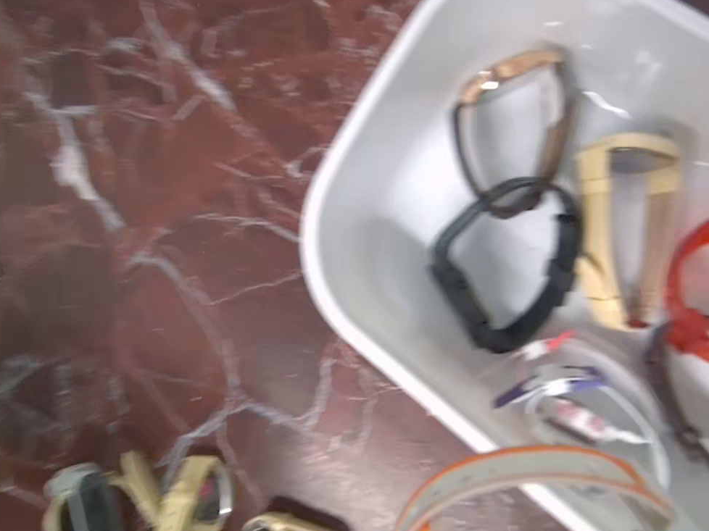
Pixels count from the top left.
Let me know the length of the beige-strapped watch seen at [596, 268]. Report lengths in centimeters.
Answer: 7.9cm
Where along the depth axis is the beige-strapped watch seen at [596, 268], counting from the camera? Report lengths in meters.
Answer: 0.214m
